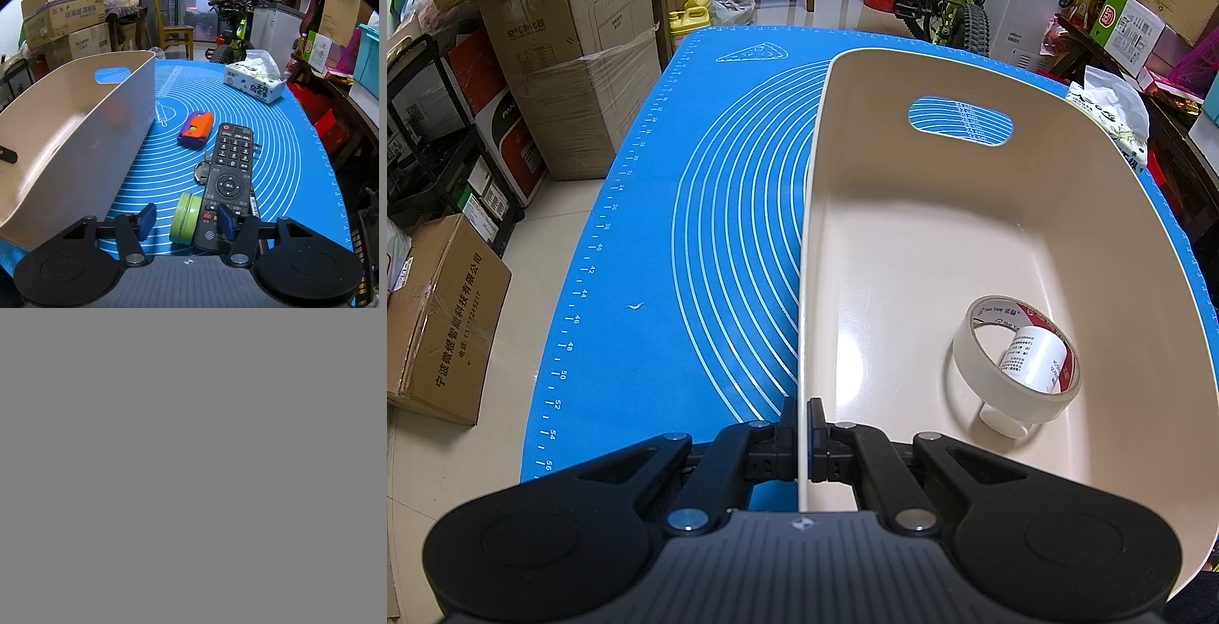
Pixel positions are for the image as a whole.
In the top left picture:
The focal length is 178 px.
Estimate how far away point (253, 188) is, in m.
0.21
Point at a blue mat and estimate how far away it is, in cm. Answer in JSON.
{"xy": [284, 147], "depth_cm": 26.7}
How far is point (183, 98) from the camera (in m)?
0.35
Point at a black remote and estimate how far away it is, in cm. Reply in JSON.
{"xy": [231, 165], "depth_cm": 19.6}
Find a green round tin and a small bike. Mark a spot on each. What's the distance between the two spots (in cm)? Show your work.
Green round tin: pixel (185, 220), depth: about 13.3 cm
Small bike: pixel (234, 43), depth: about 79.6 cm
Gap in the image plane: about 78.3 cm
Depth gap = 79.6 - 13.3 = 66.3 cm
Distance = sqrt(gap in the image plane^2 + depth gap^2) = sqrt(78.3^2 + 66.3^2) = 102.6 cm
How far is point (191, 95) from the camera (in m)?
0.36
